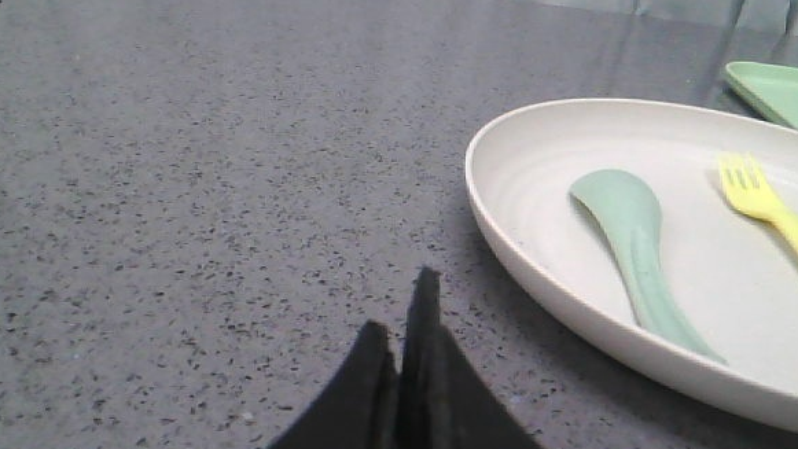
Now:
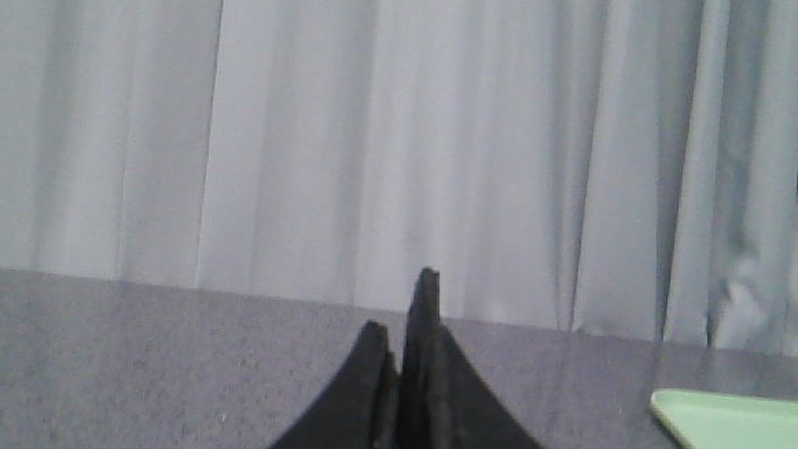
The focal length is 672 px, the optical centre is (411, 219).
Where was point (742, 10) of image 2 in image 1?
out of view
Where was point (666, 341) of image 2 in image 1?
[740, 27]
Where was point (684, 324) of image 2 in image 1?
[763, 10]
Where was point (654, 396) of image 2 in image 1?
[728, 66]
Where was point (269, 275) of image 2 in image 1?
out of view
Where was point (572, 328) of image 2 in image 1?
[636, 12]
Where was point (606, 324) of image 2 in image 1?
[675, 8]
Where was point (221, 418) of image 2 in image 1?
[255, 67]
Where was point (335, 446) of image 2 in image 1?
on the gripper
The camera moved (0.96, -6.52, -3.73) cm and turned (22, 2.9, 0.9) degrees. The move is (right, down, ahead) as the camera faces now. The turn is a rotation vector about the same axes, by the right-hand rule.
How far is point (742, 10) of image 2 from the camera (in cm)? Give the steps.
In image 1: out of view, so can't triangulate
Estimated depth: about 78.0 cm
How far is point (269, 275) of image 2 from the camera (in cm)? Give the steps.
In image 1: out of view, so can't triangulate
Estimated depth: about 79.0 cm
